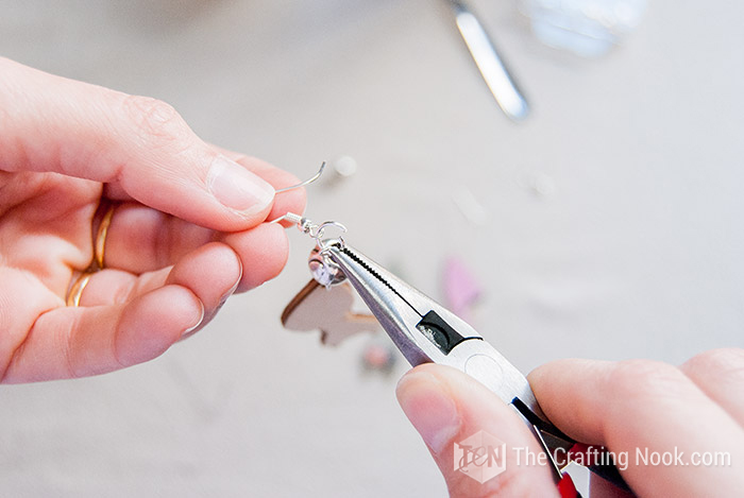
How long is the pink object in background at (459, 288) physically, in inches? It's 0.7 in long.
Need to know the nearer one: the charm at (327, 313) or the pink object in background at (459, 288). I'd say the charm.
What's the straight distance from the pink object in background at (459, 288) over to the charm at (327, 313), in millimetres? It comes to 50 mm.
